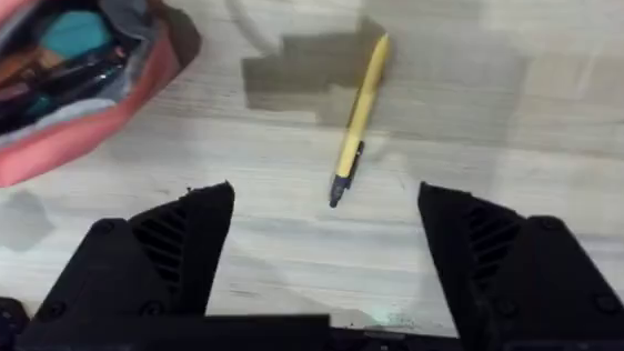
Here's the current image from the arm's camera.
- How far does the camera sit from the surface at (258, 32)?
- Around 26.9 cm.
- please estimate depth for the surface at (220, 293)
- Approximately 42.8 cm.
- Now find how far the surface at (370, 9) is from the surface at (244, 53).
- About 8.9 cm.
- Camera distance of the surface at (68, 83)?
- 26.3 cm, roughly.
